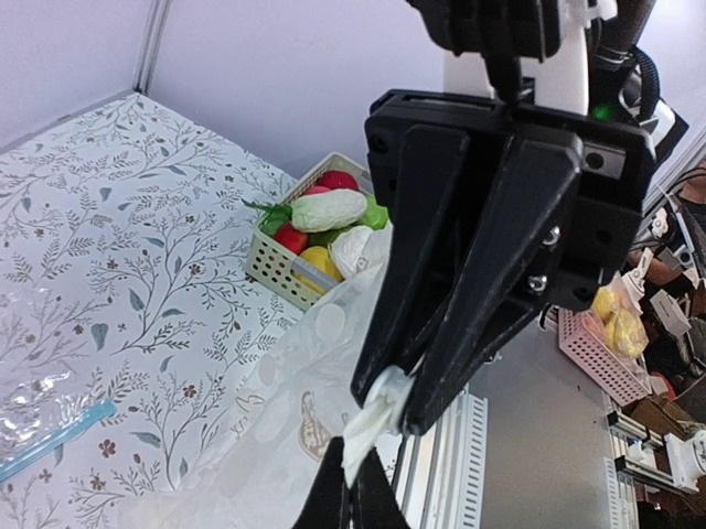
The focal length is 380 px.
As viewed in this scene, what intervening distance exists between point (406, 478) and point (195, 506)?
234mm

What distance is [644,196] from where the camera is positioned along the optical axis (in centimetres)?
9.4

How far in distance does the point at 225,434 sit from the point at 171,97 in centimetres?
70.2

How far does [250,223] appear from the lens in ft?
1.803

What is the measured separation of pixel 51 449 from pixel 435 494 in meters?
0.409

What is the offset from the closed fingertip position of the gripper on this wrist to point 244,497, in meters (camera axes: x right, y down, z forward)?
(-0.094, 0.161, 0.188)

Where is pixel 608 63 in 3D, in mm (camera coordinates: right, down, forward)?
(115, -87, 124)

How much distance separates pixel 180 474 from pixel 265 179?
491mm

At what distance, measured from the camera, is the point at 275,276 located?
46.3 cm

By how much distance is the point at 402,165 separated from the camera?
10.5 cm

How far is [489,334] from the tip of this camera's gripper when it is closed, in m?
0.052

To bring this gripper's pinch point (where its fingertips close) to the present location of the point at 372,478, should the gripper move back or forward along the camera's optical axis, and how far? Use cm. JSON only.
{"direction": "back", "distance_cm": 2.4}

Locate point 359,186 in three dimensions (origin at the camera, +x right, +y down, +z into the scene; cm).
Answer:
(1.6, -12.5, 63.6)

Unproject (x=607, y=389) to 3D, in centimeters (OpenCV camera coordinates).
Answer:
(59.0, 29.8, 68.8)

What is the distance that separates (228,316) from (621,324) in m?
0.754

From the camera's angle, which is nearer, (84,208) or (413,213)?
(413,213)

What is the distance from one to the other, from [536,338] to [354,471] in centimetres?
74.1

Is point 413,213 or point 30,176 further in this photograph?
point 30,176

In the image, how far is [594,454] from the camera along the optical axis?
1.761ft

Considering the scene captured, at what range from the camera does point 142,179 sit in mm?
502

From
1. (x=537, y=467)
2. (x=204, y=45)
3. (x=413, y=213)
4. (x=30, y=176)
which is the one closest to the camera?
(x=413, y=213)

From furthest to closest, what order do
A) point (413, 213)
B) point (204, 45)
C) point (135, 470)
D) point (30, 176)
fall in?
1. point (204, 45)
2. point (30, 176)
3. point (135, 470)
4. point (413, 213)

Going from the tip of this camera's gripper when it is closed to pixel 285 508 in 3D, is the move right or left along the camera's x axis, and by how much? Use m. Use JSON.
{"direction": "left", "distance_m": 0.059}

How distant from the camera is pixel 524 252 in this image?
8.3cm

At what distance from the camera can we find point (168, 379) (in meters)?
0.339

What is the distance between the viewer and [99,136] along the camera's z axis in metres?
0.516

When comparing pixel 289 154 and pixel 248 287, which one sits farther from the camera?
pixel 289 154
